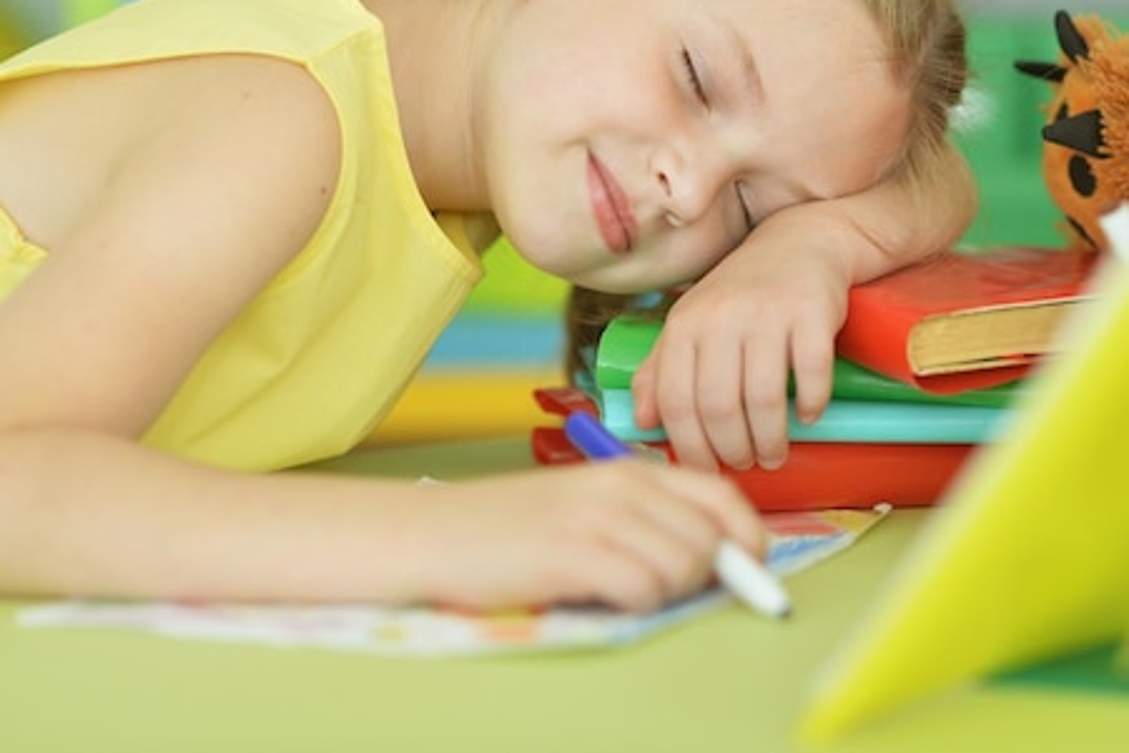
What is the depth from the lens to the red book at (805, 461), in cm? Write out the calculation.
Edges: (534, 431), (948, 489)
Actual size parallel to the image plane ≈ 15.0 cm
Size in pixels = √((948 − 534)² + (489 − 431)²) = 418 px
Focal length ≈ 3700 px
Distance = focal length × actual size / size in pixels = 3700 × 15.0 / 418 = 132.8 cm
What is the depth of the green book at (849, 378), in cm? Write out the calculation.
Edges: (594, 364), (1018, 383)
Actual size parallel to the image plane ≈ 15.5 cm
Size in pixels = √((1018 − 594)² + (383 − 364)²) = 424 px
Distance = focal length × actual size / size in pixels = 3700 × 15.5 / 424 = 135.3 cm
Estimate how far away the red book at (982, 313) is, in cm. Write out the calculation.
Edges: (841, 328), (1068, 315)
Actual size parallel to the image plane ≈ 8.1 cm
Size in pixels = √((1068 − 841)² + (328 − 315)²) = 227 px
Distance = focal length × actual size / size in pixels = 3700 × 8.1 / 227 = 132.0 cm
